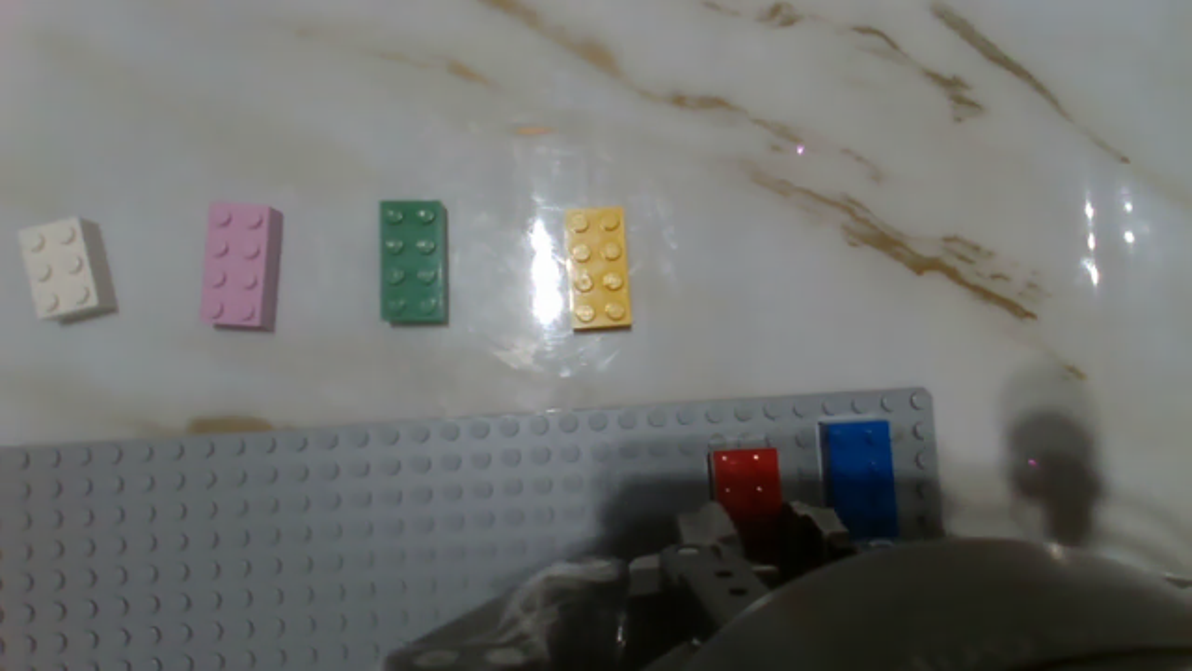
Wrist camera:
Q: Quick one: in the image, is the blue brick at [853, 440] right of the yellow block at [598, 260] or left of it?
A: right
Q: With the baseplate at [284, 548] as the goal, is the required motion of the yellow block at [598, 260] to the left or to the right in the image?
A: left
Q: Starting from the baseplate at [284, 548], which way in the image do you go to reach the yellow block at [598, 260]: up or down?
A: up
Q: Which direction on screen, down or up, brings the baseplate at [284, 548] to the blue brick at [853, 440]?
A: up
